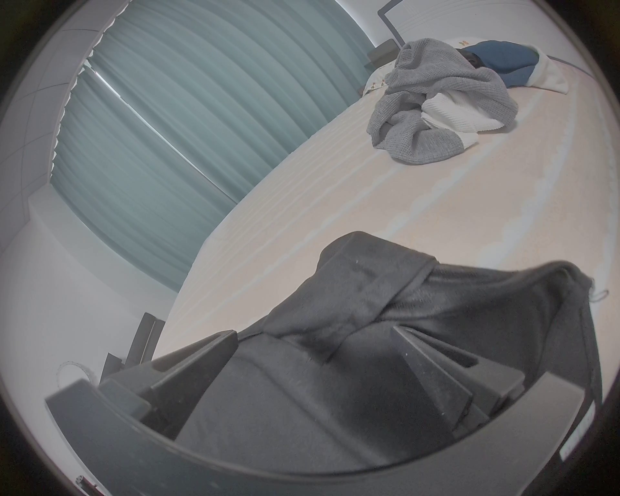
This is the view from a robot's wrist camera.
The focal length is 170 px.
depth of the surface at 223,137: 1.029 m
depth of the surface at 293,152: 0.893 m
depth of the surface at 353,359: 0.094 m
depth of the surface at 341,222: 0.198 m
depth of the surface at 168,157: 1.009 m
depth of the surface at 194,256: 1.642 m
